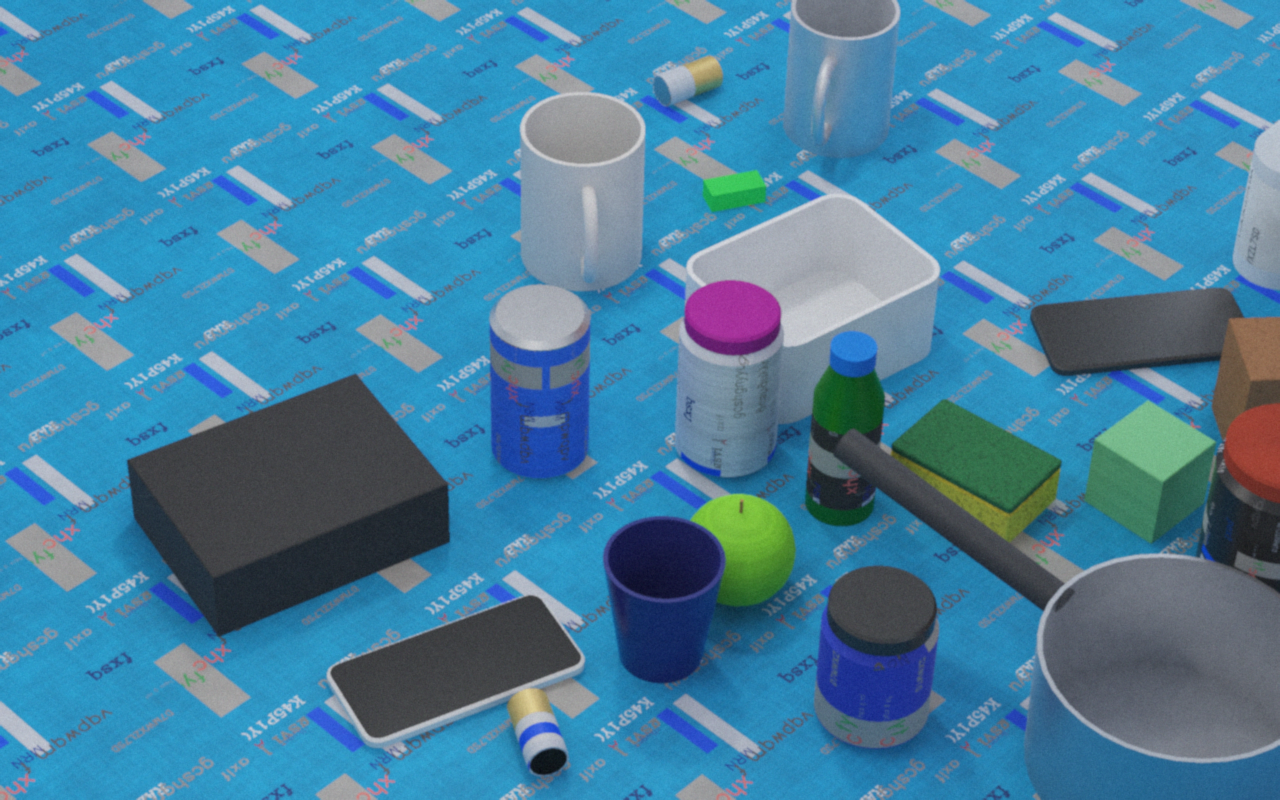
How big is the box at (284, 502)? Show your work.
True size ≈ 18.0 cm
Edges: (159, 553), (417, 448)
Size in the image = √((417 - 159)² + (553 - 448)²) = 279 px
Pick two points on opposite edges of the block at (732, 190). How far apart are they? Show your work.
True size ≈ 4.8 cm
Edges: (703, 196), (765, 185)
Size in the image = √((765 - 703)² + (196 - 185)²) = 63 px
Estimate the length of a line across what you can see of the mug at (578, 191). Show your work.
True size ≈ 8.6 cm
Edges: (521, 191), (642, 191)
Size in the image = 642 - 521 = 121 px
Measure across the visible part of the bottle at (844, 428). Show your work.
True size ≈ 4.5 cm
Edges: (811, 425), (881, 432)
Size in the image = √((881 - 811)² + (432 - 425)²) = 70 px
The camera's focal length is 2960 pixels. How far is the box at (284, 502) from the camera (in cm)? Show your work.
Distance = focal length × true size / size in the image = 2960 × 18.0 / 279 = 191.0 cm
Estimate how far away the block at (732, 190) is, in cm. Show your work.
Distance = focal length × true size / size in the image = 2960 × 4.8 / 63 = 225.5 cm
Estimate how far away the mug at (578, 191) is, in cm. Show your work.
Distance = focal length × true size / size in the image = 2960 × 8.6 / 121 = 210.4 cm
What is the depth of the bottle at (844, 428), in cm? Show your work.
Distance = focal length × true size / size in the image = 2960 × 4.5 / 70 = 190.3 cm
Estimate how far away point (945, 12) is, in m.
2.42
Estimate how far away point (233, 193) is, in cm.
221.8
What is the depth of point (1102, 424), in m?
2.05
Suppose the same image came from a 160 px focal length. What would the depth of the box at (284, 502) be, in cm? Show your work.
Distance = focal length × true size / size in the image = 160 × 18.0 / 279 = 10.3 cm
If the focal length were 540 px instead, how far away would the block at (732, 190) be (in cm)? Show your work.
Distance = focal length × true size / size in the image = 540 × 4.8 / 63 = 41.1 cm
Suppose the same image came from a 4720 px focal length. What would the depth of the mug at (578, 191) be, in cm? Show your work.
Distance = focal length × true size / size in the image = 4720 × 8.6 / 121 = 335.5 cm
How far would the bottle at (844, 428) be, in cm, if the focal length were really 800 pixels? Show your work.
Distance = focal length × true size / size in the image = 800 × 4.5 / 70 = 51.4 cm
